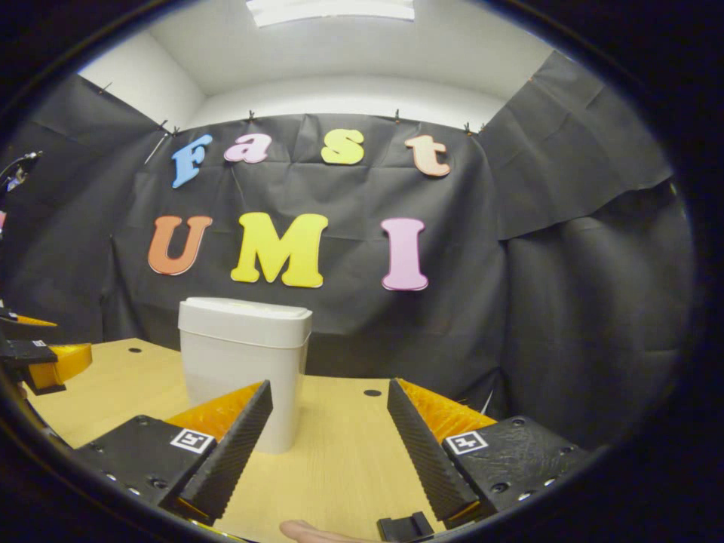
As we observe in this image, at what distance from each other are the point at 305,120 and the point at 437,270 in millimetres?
1069

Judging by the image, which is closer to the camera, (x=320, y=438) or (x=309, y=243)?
(x=320, y=438)

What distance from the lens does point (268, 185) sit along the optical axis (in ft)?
2.95

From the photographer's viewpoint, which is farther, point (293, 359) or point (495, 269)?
point (495, 269)

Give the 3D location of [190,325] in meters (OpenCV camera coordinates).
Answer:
(-0.246, 0.088, 0.274)

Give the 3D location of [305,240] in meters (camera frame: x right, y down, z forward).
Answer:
(-0.209, -0.133, 0.867)

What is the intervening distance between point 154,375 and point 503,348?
1.21 meters

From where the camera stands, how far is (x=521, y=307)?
700 mm

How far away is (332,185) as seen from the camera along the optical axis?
0.93 m

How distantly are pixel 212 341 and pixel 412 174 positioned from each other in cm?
97.3

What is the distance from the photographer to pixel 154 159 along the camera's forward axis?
2.757 ft

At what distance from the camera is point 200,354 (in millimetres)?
271

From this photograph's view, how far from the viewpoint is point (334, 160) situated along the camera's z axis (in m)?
0.96

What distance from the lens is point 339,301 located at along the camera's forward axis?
0.82 metres

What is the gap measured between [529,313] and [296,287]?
83.1 centimetres

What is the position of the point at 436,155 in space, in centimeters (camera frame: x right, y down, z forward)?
(35.7, -60.4, 95.6)

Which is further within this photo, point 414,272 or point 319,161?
point 319,161

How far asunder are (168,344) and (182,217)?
2.068 feet

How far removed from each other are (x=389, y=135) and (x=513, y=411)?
4.765 ft

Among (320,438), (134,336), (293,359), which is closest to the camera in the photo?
(293,359)

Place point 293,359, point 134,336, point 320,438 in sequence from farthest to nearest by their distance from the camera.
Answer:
point 134,336 → point 320,438 → point 293,359

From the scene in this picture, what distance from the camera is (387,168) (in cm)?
95.1

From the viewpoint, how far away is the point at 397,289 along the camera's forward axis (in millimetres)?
830
